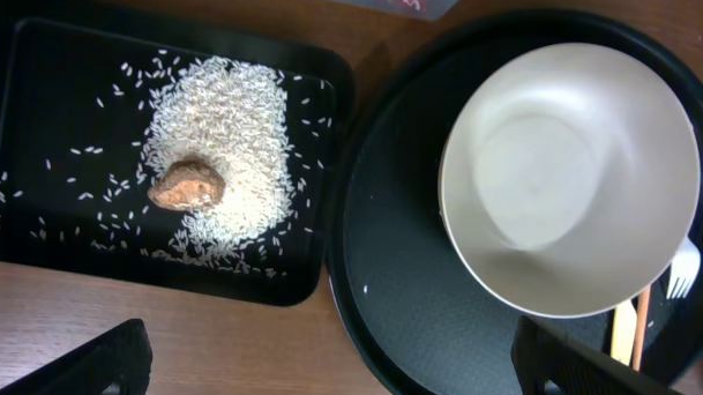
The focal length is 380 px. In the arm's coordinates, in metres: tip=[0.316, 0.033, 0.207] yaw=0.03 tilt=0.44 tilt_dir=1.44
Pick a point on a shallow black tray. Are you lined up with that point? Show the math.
Shallow black tray: at (62, 42)
Going straight down, the gripper lands at: (314, 240)
Gap right in the image ≈ -0.196 m
Gap up in the image ≈ 0.152 m
Image right, in the arm's axes = (cos(yaw), sin(yaw)) = (cos(0.03), sin(0.03)) = (1.000, 0.030)
Image up, in the arm's axes = (-sin(yaw), cos(yaw)) = (-0.030, 1.000)
Move = gap right × image right + gap up × image up = -0.196 × (1.000, 0.030) + 0.152 × (-0.030, 1.000) = (-0.201, 0.146) m
Target = tip + move = (0.316, 0.033) + (-0.201, 0.146) = (0.115, 0.179) m
Distance to move = √((-0.201)² + 0.146²) = 0.248 m
Lined up (within 0.02 m)? 0.248 ≥ 0.02, so no
